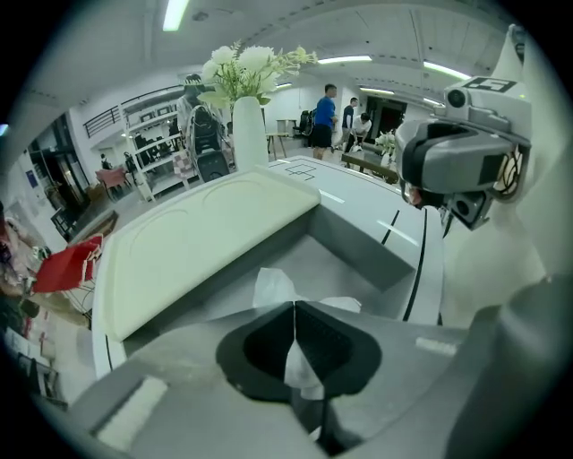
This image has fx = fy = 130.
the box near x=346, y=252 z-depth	15.5 centimeters
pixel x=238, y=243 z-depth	10.7 centimeters
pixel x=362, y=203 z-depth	28.1 centimeters
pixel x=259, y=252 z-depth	13.8 centimeters
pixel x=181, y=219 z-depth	12.6 centimeters
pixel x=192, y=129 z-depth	87.1 centimeters
